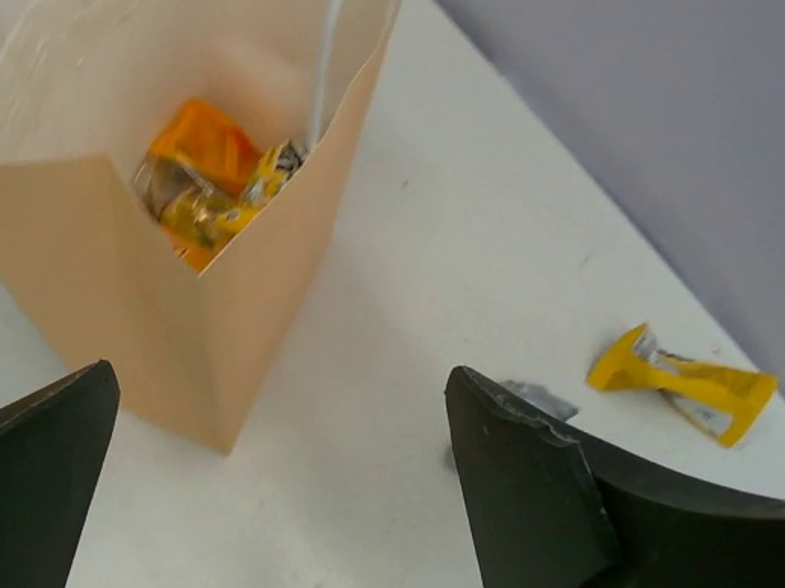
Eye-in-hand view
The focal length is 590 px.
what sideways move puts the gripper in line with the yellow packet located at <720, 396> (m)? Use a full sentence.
The left/right gap between the gripper fingers and the yellow packet located at <720, 396> measures 0.320m to the right.
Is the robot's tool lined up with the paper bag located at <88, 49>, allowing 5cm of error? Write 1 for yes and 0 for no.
0
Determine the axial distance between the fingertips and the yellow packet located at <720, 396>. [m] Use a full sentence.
In the gripper's forward direction, the gap from the tips to the yellow packet located at <720, 396> measures 0.153m.
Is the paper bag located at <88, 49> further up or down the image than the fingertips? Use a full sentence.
In the image, the paper bag located at <88, 49> appears further up.
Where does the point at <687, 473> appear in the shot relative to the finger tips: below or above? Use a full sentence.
The point at <687, 473> appears below the finger tips in the shot.
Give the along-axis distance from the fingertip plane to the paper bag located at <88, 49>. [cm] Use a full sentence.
To be level with the paper bag located at <88, 49>, the gripper must still advance 19.3cm.
